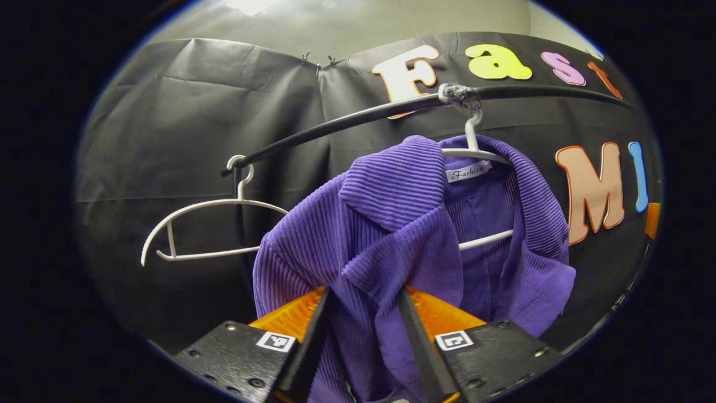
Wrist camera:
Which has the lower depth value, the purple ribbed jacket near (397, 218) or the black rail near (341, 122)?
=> purple ribbed jacket
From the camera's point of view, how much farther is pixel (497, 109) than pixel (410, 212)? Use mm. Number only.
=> 265
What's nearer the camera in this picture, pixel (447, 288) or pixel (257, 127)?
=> pixel (447, 288)
